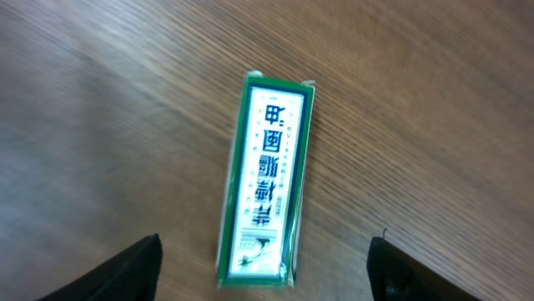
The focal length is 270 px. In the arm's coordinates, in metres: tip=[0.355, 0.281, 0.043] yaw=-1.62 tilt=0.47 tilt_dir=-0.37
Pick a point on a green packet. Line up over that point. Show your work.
Green packet: pixel (262, 208)
Spot straight below the gripper: (255, 228)
Offset right in the image ≈ 0.004 m
Offset up in the image ≈ 0.009 m
Image right, in the arm's axes = (cos(yaw), sin(yaw)) = (cos(-1.62), sin(-1.62)) = (-0.049, -0.999)
Image up, in the arm's axes = (-sin(yaw), cos(yaw)) = (0.999, -0.049)
Move = offset right × image right + offset up × image up = 0.004 × (-0.049, -0.999) + 0.009 × (0.999, -0.049) = (0.009, -0.004) m
Goal = tip + move = (0.355, 0.281) + (0.009, -0.004) = (0.364, 0.277) m
Length of the move = √(0.009² + (-0.004)²) = 0.010 m
Lined up already (within 0.02 m)? 0.010 < 0.02, so yes
